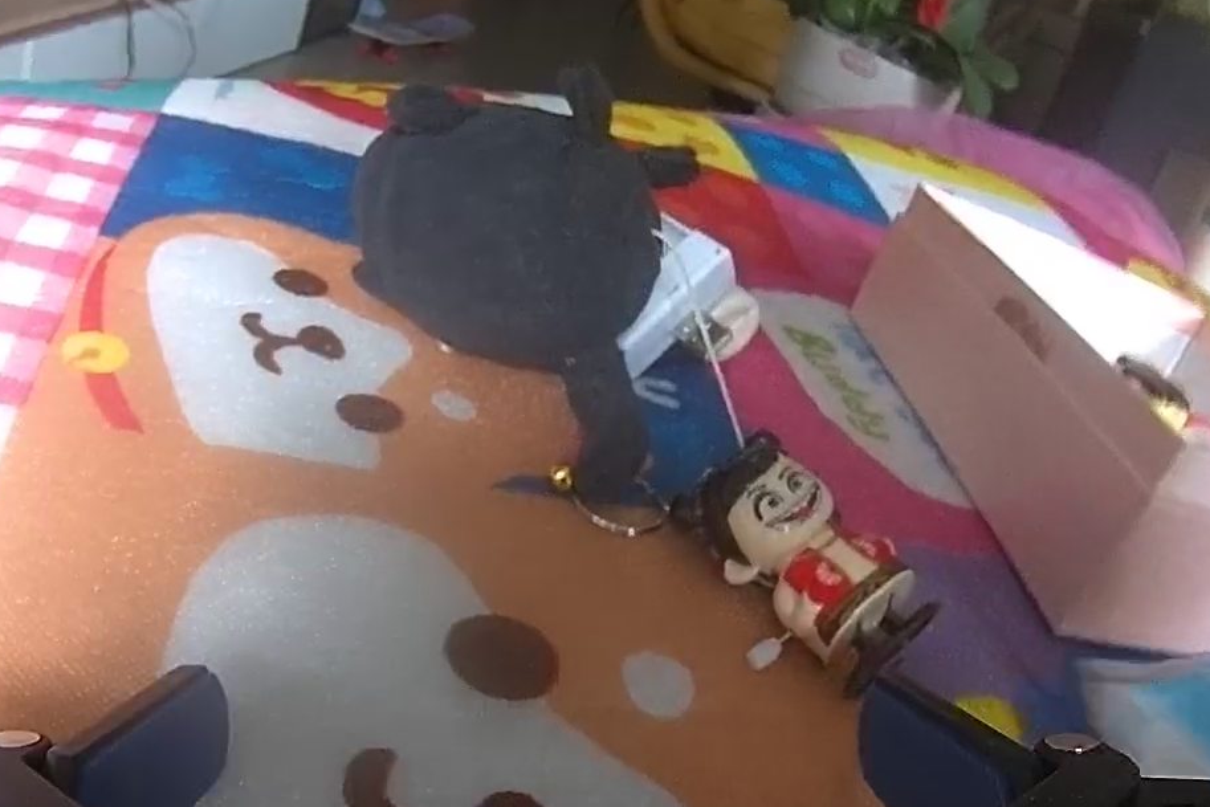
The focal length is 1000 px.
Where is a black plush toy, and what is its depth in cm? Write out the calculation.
Position in the image: (509, 227)
Opposite edges: (359, 243), (649, 294)
Apparent size = sqrt((649 - 359)^2 + (294 - 243)^2) = 294 px
True size: about 8.0 cm
Depth = focal length * true size / apparent size = 1000 * 8.0 / 294 = 27.2 cm
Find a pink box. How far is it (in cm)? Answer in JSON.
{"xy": [1143, 538], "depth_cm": 23.7}
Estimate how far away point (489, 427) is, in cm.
25.7
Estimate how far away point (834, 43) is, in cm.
122.5
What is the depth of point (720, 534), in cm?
22.7
